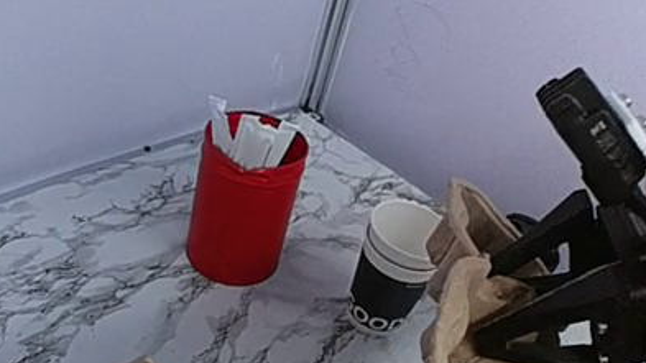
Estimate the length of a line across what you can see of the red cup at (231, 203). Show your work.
Real size ≈ 9.7 cm
Edge pixels: (194, 198), (289, 213)
Apparent size = √((289 - 194)² + (213 - 198)²) = 96 px
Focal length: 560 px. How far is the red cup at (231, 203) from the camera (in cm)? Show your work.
Depth = focal length × real size / apparent size = 560 × 9.7 / 96 = 56.6 cm
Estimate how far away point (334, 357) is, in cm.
54.6
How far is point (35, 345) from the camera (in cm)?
48.3
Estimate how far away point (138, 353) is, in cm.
50.2
